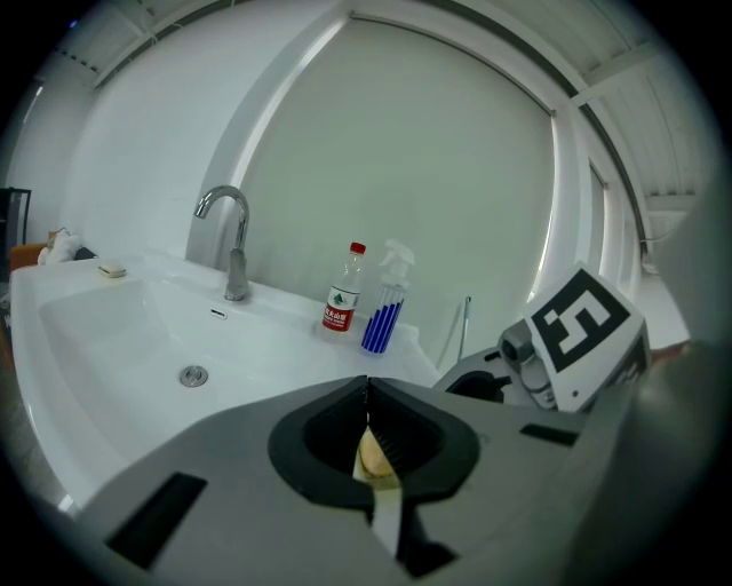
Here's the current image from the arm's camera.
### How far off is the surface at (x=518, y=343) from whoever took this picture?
Around 9.8 cm.

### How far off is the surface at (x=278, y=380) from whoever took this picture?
Around 34.0 cm.

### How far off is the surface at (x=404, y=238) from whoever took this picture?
Around 63.4 cm.

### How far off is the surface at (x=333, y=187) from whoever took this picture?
Around 57.0 cm.

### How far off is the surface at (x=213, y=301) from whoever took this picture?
Around 33.7 cm.

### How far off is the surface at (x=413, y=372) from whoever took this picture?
Around 34.6 cm.

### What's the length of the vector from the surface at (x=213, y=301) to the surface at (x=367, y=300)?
~50.0 cm

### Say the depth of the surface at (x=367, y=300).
Somewhere near 66.8 cm.

